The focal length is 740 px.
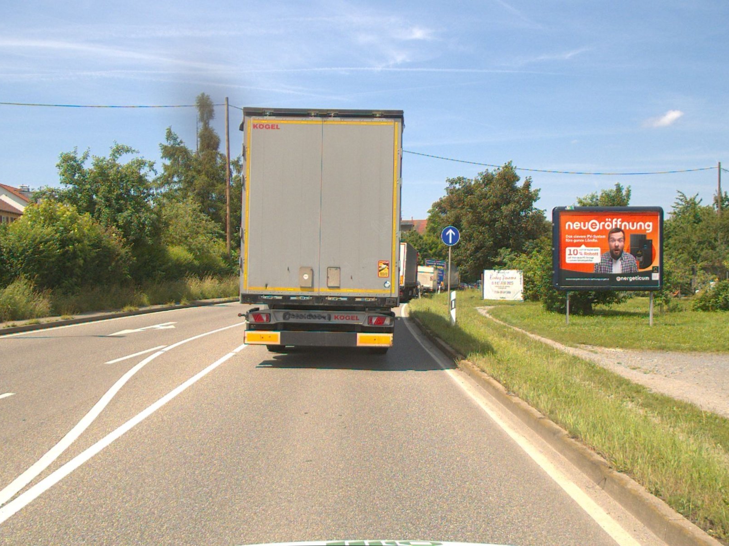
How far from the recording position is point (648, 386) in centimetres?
1285

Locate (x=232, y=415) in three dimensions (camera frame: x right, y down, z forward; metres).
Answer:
(-1.43, 1.47, 7.93)

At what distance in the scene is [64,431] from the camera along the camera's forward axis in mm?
7020

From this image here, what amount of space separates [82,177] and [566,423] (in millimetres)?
27298

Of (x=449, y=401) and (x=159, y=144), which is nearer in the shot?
(x=449, y=401)

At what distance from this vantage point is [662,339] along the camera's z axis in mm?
21895

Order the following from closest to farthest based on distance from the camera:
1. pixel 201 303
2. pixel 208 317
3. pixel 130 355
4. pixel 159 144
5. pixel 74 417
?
pixel 74 417
pixel 130 355
pixel 208 317
pixel 201 303
pixel 159 144

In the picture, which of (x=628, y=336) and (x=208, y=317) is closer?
(x=628, y=336)

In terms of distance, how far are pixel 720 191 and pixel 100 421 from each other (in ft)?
231

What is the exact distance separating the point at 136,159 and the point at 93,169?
187cm

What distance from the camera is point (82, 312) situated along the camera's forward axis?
23.2 m

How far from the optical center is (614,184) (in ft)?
193

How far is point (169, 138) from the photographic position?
5325 cm

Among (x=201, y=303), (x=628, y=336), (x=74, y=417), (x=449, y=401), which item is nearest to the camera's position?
(x=74, y=417)

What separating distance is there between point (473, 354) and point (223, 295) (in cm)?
2849

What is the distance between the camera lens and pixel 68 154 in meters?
29.4

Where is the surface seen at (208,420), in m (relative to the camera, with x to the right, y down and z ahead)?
(-1.61, 1.45, 7.56)

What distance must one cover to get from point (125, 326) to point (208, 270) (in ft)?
73.2

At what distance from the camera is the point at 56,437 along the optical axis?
22.0 ft

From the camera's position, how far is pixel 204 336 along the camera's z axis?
57.2ft

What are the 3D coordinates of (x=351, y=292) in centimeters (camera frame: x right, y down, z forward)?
(-20, 29, 1156)

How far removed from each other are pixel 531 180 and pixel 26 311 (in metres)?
35.6

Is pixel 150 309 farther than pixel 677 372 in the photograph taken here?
Yes
